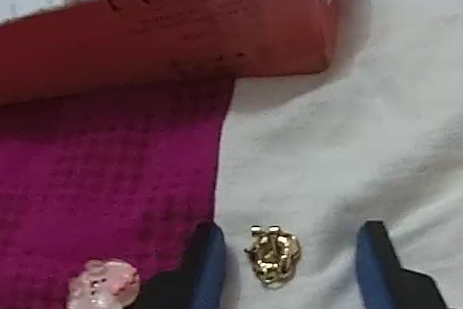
### Planning a pinch grasp on the small charm at [275, 254]: how wide is it?
1.3 cm.

### Give me the depth of the small charm at [275, 254].
11.5 cm.

